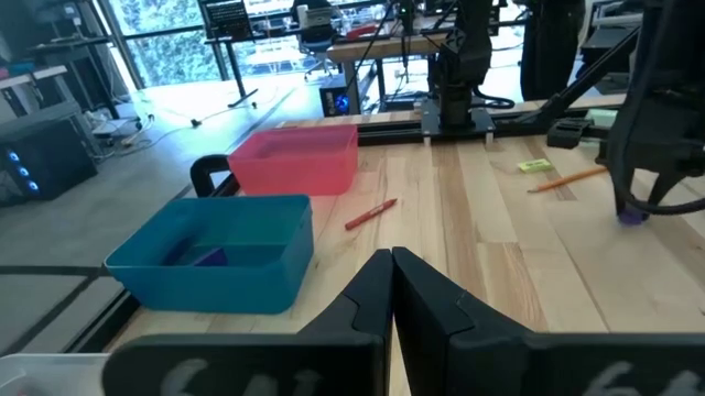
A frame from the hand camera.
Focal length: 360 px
[request] what's the gap in depth from the point at 35,145 to the point at 394,78
Use meters.
[reply] 0.7 m
[request] Does the camera see the point at 144,96 at a greater distance than the point at 231,230?
[reply] yes
[request] Depth reading at the point at 655,145 in meters?
[reply] 0.3 m
[request] does the camera sit more than 1 m from the point at 106,216
[reply] yes
[request] What depth does the camera see the point at 361,37 at in meters?
[reply] 1.9 m
